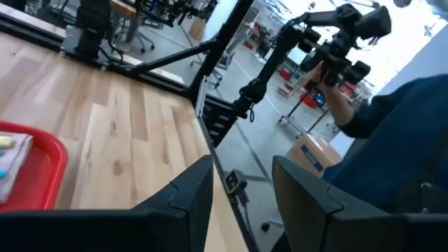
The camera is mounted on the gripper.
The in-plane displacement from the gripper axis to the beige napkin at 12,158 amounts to 32.4 cm to the left and 10.0 cm down.
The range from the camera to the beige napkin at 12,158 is 33.1 cm.
